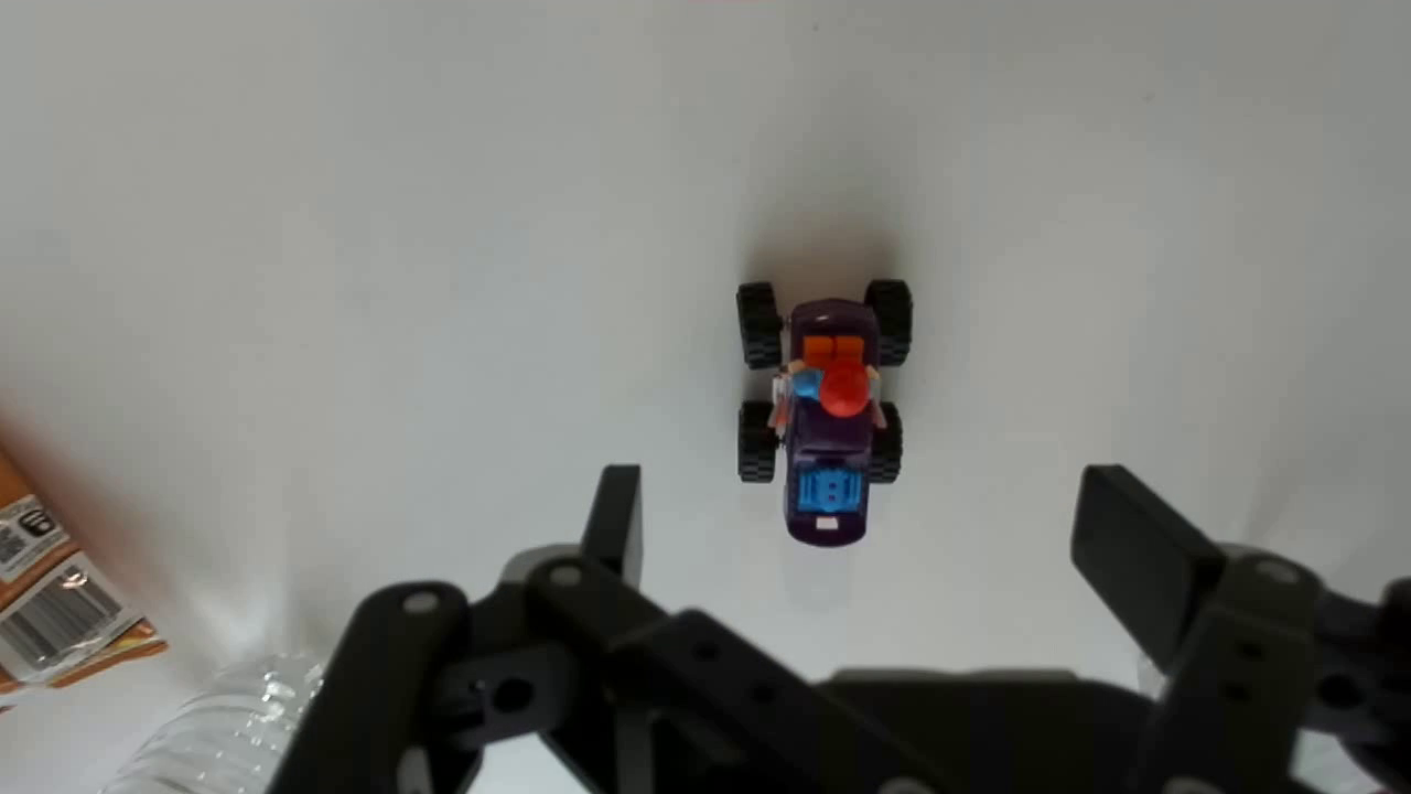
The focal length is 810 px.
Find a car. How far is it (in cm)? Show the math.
Location: (825, 417)
Edge pixels: (824, 300), (826, 546)
Apparent span = √((826 − 824)² + (546 − 300)²) = 246 px
True span ≈ 7.4 cm
Depth = focal length × true span ÷ apparent span = 810 × 7.4 ÷ 246 = 24.4 cm
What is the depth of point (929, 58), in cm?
24.4
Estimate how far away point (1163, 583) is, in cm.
13.0
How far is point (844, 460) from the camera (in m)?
0.238
